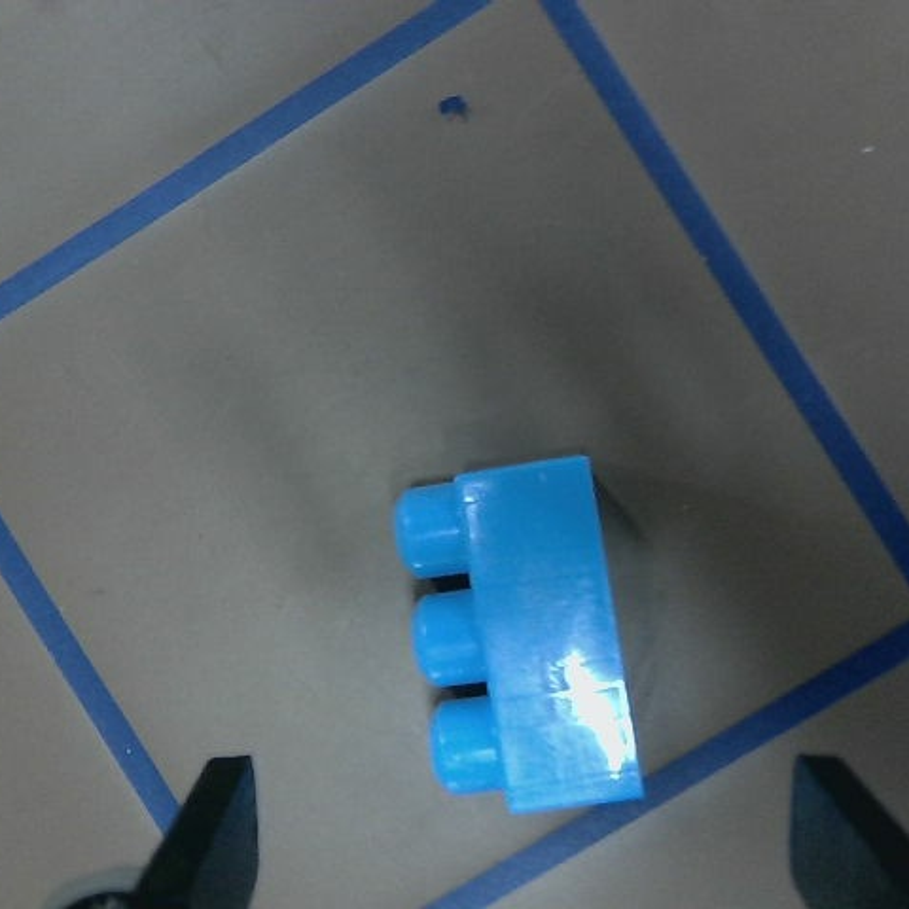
How wide is the light blue block where the fingers would close on it? Round it. Reply in plain English.
Roughly 6 centimetres.

Guess the length of the light blue block. Round it. Reply in plain English.
9 centimetres.

How far away from the viewer does the light blue block sit? Round it. Reply in plain English.
The light blue block sits about 23 centimetres away.

